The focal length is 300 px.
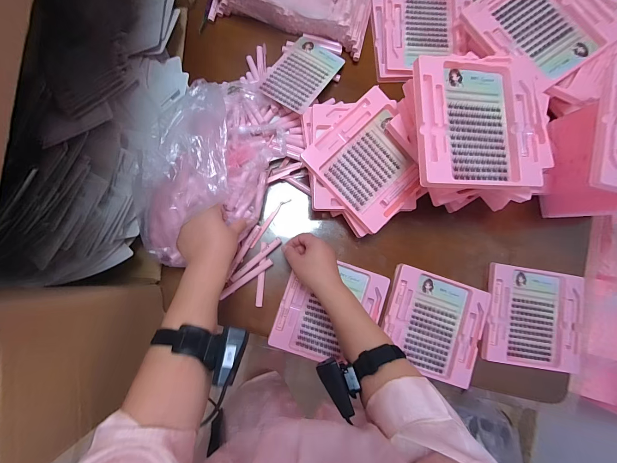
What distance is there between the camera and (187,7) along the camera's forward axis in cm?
61.4

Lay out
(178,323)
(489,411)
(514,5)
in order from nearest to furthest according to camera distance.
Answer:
(178,323)
(514,5)
(489,411)

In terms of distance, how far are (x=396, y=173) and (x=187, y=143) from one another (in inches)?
14.11

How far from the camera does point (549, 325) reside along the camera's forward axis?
608 millimetres

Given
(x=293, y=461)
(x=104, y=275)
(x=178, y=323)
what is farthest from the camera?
(x=104, y=275)

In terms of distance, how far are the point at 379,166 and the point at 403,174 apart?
46mm

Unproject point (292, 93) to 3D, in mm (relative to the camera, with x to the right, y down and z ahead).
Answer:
(-31, -268, 572)

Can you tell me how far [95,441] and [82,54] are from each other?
572 mm

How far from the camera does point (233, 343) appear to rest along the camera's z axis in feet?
1.252

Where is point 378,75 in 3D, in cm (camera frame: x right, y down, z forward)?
(15.1, -33.6, 63.4)

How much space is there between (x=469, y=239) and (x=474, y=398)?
1.062 metres

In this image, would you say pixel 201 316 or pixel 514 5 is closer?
pixel 201 316

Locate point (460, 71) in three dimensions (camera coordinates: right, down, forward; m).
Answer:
(0.234, -0.246, 0.456)

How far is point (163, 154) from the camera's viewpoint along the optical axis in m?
0.427

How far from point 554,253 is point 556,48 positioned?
39.9cm

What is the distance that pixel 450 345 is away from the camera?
1.948ft

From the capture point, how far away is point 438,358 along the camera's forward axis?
0.593m

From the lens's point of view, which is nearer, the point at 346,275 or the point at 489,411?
the point at 346,275

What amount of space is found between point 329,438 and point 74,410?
0.933 feet

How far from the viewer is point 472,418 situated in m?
1.236

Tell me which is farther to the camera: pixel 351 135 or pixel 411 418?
pixel 351 135

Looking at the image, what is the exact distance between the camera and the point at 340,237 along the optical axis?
0.601 metres

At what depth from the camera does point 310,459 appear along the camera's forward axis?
1.036ft
